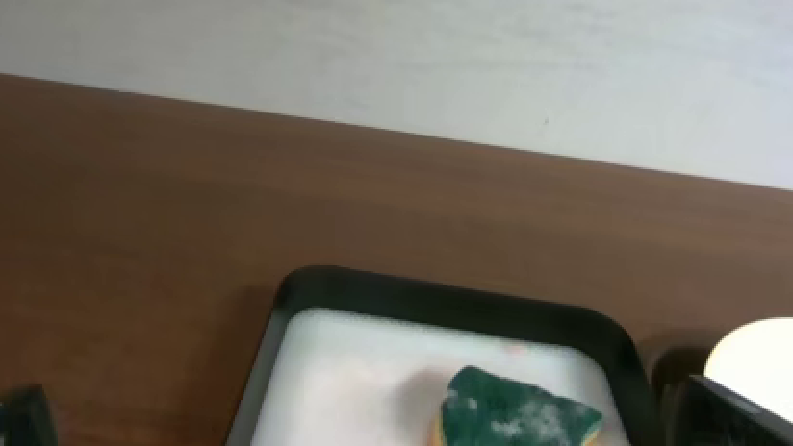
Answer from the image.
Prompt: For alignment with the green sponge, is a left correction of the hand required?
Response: nope

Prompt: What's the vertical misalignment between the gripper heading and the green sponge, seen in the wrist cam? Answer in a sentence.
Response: The up/down offset of the green sponge from the tool axis, in the gripper's own frame, is 13.5cm down.

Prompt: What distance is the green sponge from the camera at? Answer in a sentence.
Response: Along the camera's viewing axis, the green sponge is 26.5cm out.

